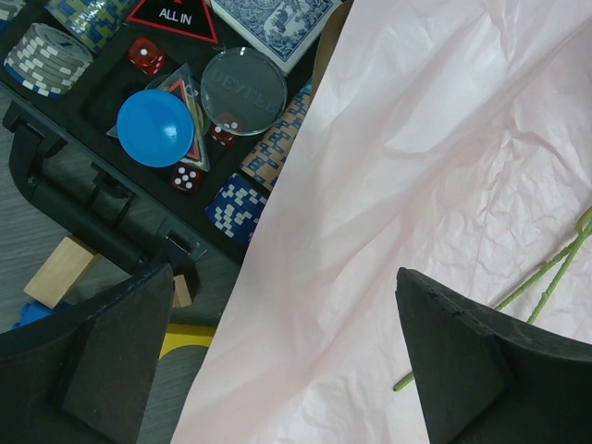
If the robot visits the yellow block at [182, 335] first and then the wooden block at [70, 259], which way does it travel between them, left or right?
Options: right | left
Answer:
left
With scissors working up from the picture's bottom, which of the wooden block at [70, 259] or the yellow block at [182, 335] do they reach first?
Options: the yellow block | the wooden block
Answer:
the yellow block
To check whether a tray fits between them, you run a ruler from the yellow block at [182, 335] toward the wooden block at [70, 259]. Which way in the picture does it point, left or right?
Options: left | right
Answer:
left
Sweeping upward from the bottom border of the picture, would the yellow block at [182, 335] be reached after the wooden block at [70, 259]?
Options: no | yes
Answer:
no
